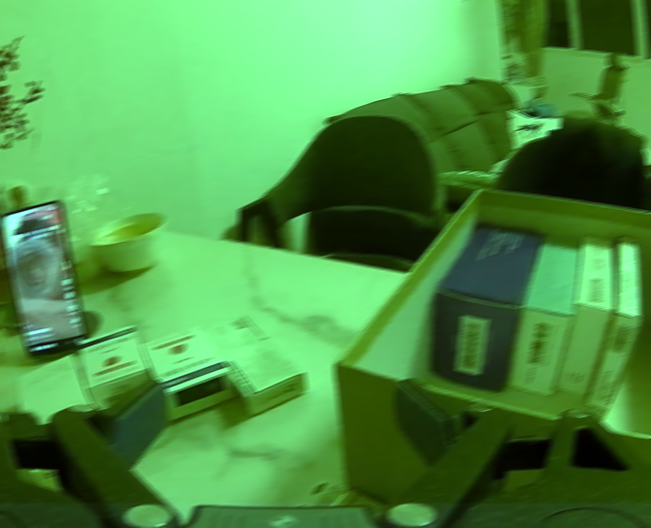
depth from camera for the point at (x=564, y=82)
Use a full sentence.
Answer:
The distance from the camera to the point at (x=564, y=82) is 3748 millimetres.
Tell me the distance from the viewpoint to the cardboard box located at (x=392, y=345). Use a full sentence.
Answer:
Seen from the camera, the cardboard box located at (x=392, y=345) lies at a depth of 271 millimetres.
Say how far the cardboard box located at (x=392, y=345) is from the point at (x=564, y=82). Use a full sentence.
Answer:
The distance of the cardboard box located at (x=392, y=345) from the point at (x=564, y=82) is about 4593 millimetres.
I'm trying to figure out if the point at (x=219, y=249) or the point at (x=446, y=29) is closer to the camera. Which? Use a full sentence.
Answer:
In the comparison between the point at (x=219, y=249) and the point at (x=446, y=29), the closer to the camera is the point at (x=219, y=249).
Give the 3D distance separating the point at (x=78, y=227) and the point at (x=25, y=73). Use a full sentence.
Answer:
The straight-line distance between the point at (x=78, y=227) and the point at (x=25, y=73) is 366 millimetres.
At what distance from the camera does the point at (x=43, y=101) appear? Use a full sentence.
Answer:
The camera's distance to the point at (x=43, y=101) comes out to 667 millimetres.
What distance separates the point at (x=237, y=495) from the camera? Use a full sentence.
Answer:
The point at (x=237, y=495) sits 266 millimetres from the camera.
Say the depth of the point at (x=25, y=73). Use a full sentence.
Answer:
The camera is separated from the point at (x=25, y=73) by 620 millimetres.
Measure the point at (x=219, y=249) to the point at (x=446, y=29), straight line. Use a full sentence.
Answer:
From the point at (x=219, y=249) to the point at (x=446, y=29) it is 2342 millimetres.
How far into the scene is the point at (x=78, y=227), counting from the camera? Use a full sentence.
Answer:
The point at (x=78, y=227) sits 541 millimetres from the camera.
